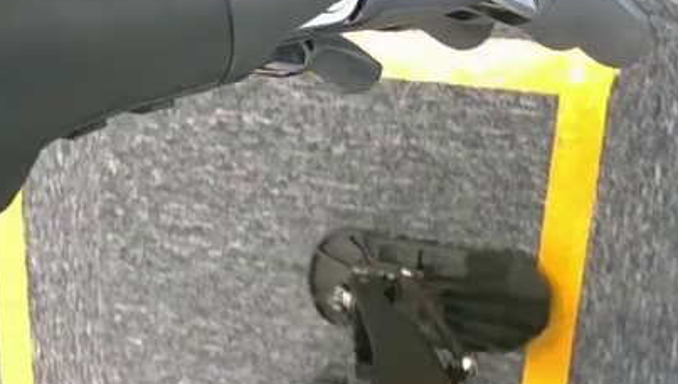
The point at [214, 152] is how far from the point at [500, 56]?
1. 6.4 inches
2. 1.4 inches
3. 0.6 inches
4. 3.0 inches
1. 6.4 inches

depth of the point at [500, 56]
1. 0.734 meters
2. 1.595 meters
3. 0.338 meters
3. 0.338 meters

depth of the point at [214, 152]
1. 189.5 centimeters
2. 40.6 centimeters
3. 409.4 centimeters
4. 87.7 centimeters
2. 40.6 centimeters

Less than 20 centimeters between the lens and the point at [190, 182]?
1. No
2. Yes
1. No

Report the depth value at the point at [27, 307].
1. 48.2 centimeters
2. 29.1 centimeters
1. 48.2 centimeters

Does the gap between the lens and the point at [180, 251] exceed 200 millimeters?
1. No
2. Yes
2. Yes

